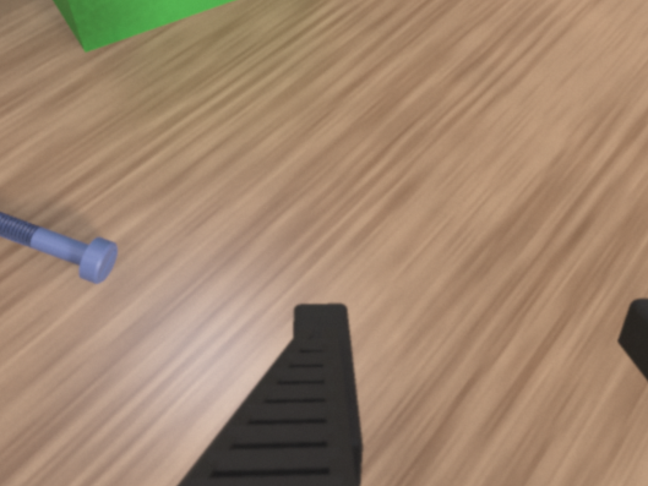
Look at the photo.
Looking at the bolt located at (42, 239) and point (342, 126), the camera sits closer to the bolt located at (42, 239).
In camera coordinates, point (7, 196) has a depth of 14.4cm.
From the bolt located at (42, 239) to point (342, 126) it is 9.2cm.
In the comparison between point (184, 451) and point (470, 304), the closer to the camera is point (184, 451).
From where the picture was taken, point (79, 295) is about 13.8cm away.
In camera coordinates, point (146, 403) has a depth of 13.2cm.
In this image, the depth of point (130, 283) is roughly 14.2cm.
